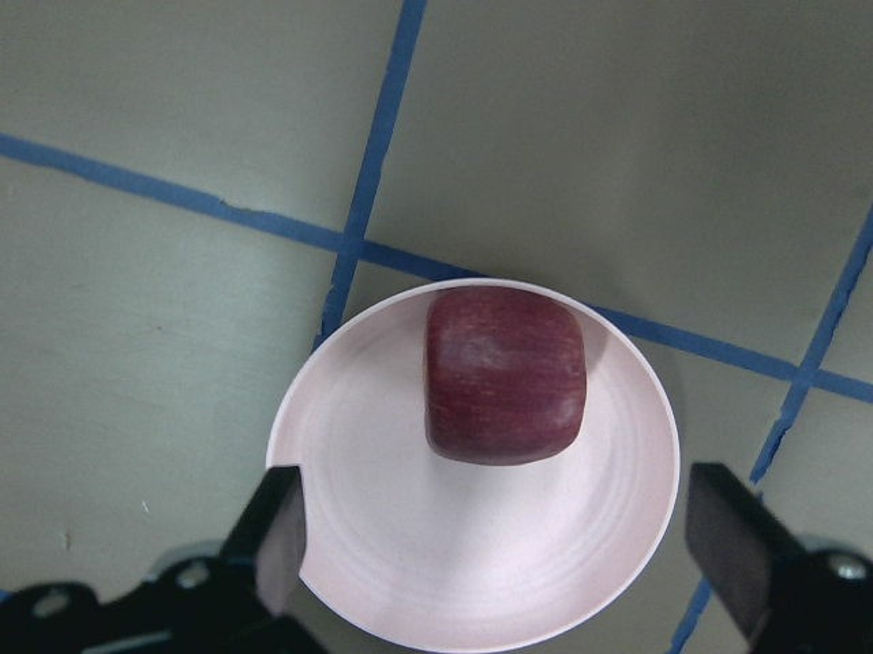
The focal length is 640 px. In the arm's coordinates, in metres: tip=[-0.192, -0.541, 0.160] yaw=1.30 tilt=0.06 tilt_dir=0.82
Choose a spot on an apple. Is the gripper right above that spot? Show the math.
Apple: at (505, 350)
Spot straight below the gripper: (471, 379)
Offset right in the picture ≈ 0.013 m
Offset up in the picture ≈ 0.009 m
Picture right, in the arm's axes = (cos(yaw), sin(yaw)) = (cos(1.30), sin(1.30)) = (0.267, 0.964)
Picture up, in the arm's axes = (-sin(yaw), cos(yaw)) = (-0.964, 0.267)
Move = offset right × picture right + offset up × picture up = 0.013 × (0.267, 0.964) + 0.009 × (-0.964, 0.267) = (-0.005, 0.015) m
Target = tip + move = (-0.192, -0.541) + (-0.005, 0.015) = (-0.197, -0.526) m
Length of the move = √((-0.005)² + 0.015²) = 0.016 m
Lined up (within 0.02 m)? 0.016 < 0.02, so yes
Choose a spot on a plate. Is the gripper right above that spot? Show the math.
Plate: at (441, 555)
Spot straight below the gripper: (471, 379)
Offset right in the picture ≈ -0.011 m
Offset up in the picture ≈ -0.124 m
Picture right, in the arm's axes = (cos(yaw), sin(yaw)) = (cos(1.30), sin(1.30)) = (0.267, 0.964)
Picture up, in the arm's axes = (-sin(yaw), cos(yaw)) = (-0.964, 0.267)
Move = offset right × picture right + offset up × picture up = -0.011 × (0.267, 0.964) + (-0.124) × (-0.964, 0.267) = (0.117, -0.044) m
Target = tip + move = (-0.192, -0.541) + (0.117, -0.044) = (-0.075, -0.585) m
Length of the move = √(0.117² + (-0.044)²) = 0.125 m
Lined up (within 0.02 m)? 0.125 ≥ 0.02, so no
